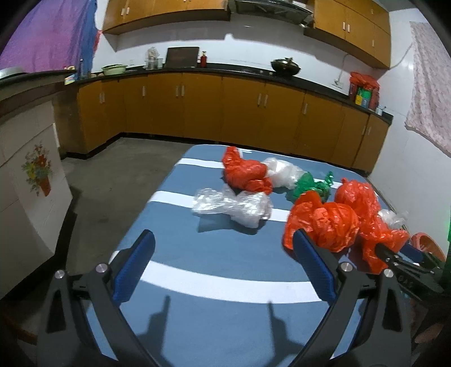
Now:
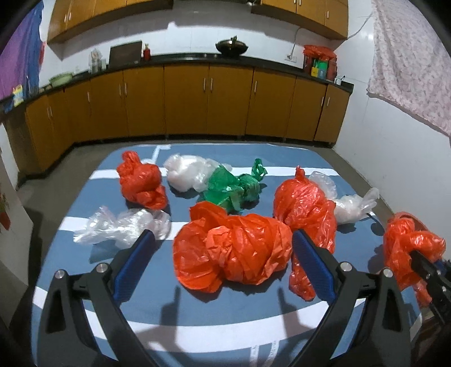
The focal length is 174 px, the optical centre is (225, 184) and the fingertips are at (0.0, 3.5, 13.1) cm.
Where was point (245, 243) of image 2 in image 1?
[339, 218]
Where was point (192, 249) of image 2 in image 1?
[301, 223]
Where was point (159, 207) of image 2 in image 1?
[267, 194]
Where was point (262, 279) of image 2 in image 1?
[341, 248]
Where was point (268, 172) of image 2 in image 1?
[332, 184]
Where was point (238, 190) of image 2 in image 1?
[318, 191]
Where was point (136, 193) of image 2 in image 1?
[250, 180]
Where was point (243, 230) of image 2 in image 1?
[337, 210]
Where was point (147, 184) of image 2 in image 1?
[260, 174]
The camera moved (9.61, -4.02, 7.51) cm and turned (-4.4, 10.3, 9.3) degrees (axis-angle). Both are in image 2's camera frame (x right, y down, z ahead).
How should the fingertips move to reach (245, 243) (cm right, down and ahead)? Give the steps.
In image 1: (339, 218)
Lens distortion: significant, but it mostly cancels in the depth
Corrected for the turn = (339, 218) rotated by (4.4, -10.3, -9.3) degrees = (300, 187)
Parallax in y = 187 - 243 = -56 px
Pixels from centre = 187 - 184 = 3 px
Depth = (focal length * move down - pixels from centre * move ahead) / parallax = (174 * (-4.02) - 3 * 7.51) / (-56) = (-699.48 - 22.53) / (-56) = -722.01 / (-56) = 12.9 cm
Right of the camera: about 1.6 cm
Down from the camera: about 4.6 cm
Offset = (right, down, depth) - fingertips = (1.6, 4.6, 12.9) - (0.0, 3.5, 13.1) = (1.6, 1.1, -0.2) cm
Between the fingers? yes
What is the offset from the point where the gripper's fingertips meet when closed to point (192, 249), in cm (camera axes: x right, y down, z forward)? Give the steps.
In image 1: (301, 223)
Lens distortion: too large to triangulate
Estimated depth: about 14.8 cm
Right of the camera: about -2.9 cm
Down from the camera: about 5.9 cm
Offset = (right, down, depth) - fingertips = (-2.9, 5.9, 14.8) - (0.0, 3.5, 13.1) = (-2.9, 2.4, 1.7) cm
Between the fingers? no
